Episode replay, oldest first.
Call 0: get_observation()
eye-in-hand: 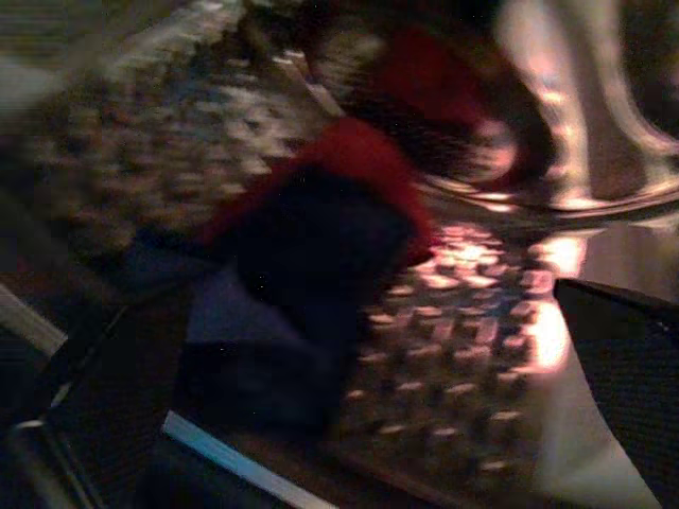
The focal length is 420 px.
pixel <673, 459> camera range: 7 centimeters
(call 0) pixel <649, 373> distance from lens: 7 centimeters
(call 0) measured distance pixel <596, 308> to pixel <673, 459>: 3 centimeters
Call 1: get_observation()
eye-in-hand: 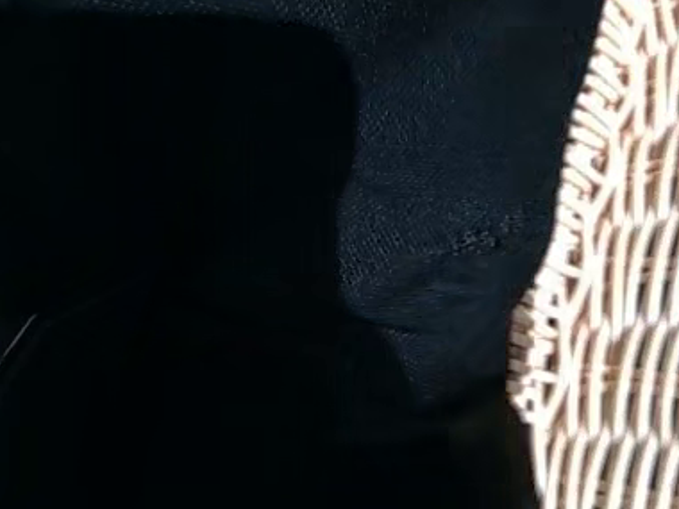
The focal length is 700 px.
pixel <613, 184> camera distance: 16 centimeters
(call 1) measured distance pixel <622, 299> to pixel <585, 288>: 1 centimeter
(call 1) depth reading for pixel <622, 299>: 15 centimeters
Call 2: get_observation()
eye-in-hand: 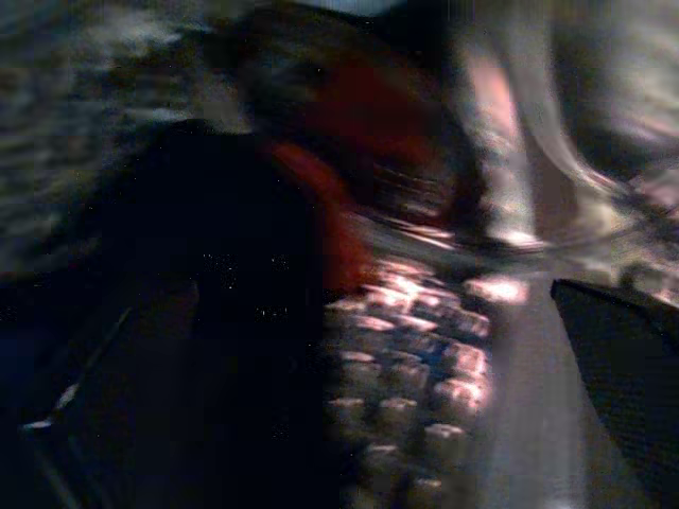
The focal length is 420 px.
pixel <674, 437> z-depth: 6 centimeters
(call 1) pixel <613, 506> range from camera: 14 centimeters
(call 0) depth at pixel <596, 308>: 8 centimeters
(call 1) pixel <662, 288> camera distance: 15 centimeters
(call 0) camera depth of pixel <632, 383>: 7 centimeters
